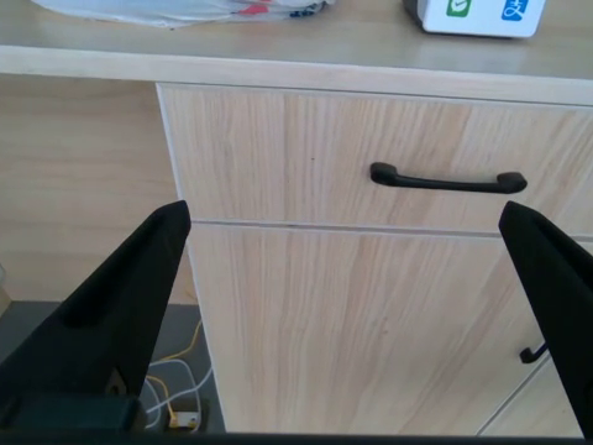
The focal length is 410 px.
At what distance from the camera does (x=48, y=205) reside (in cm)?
103.9

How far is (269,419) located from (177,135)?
1.715ft

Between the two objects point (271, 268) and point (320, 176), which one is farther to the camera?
point (271, 268)

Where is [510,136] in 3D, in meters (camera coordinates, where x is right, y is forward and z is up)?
(0.154, 0.288, 0.061)

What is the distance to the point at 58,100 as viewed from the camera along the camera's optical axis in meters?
0.85

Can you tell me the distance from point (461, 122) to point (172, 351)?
1093mm

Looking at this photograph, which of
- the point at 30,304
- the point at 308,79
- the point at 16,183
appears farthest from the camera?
the point at 30,304

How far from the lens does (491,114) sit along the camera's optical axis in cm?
27.7

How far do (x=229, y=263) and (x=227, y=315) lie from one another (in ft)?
0.29

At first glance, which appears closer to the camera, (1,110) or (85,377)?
(85,377)

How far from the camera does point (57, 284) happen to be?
1.25 metres

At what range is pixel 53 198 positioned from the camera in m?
1.02

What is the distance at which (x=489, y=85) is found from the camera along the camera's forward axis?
266mm

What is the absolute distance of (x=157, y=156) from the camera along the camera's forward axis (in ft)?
3.02

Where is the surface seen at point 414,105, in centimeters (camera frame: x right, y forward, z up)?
(8.0, 27.5, 7.8)

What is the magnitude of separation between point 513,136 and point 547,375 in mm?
412

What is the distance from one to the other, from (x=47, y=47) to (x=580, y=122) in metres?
0.36

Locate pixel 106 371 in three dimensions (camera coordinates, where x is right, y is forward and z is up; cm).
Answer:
(-3.6, 7.9, -2.8)

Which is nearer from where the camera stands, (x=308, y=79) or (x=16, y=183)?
(x=308, y=79)

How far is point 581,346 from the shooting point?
86mm

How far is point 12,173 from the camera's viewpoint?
973 mm

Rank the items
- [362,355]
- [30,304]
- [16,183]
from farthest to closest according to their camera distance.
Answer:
[30,304]
[16,183]
[362,355]

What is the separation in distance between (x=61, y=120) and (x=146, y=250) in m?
0.92
